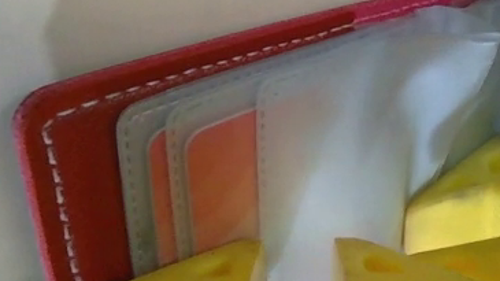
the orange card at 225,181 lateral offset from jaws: 11 mm left
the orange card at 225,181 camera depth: 85 mm
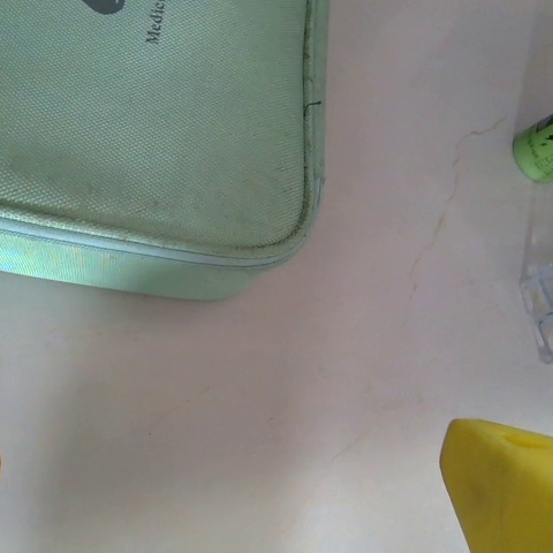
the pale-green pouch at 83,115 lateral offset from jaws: 56 mm left
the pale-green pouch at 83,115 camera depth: 187 mm
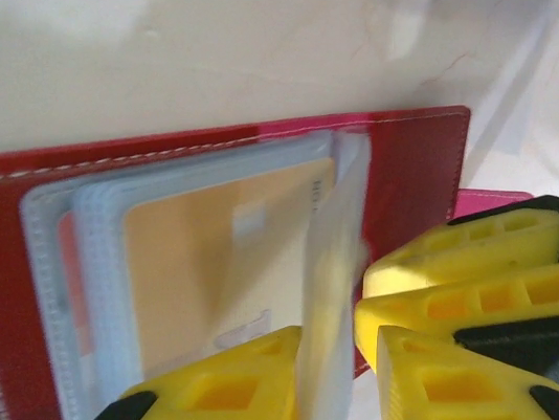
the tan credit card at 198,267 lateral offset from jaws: 29 mm left
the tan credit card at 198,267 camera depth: 82 mm
